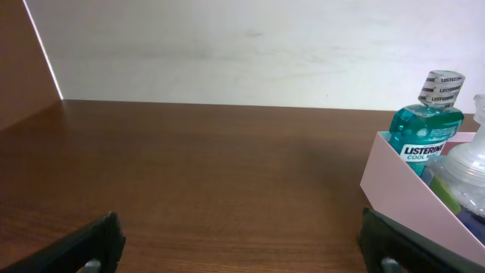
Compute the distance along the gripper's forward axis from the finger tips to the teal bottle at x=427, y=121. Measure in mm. around 177 millimetres
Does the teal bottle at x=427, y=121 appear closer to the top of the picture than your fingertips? yes
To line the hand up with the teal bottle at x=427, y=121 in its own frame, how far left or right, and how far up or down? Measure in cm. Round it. 20 centimetres to the right, 3 centimetres down
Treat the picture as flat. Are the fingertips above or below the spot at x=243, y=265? above
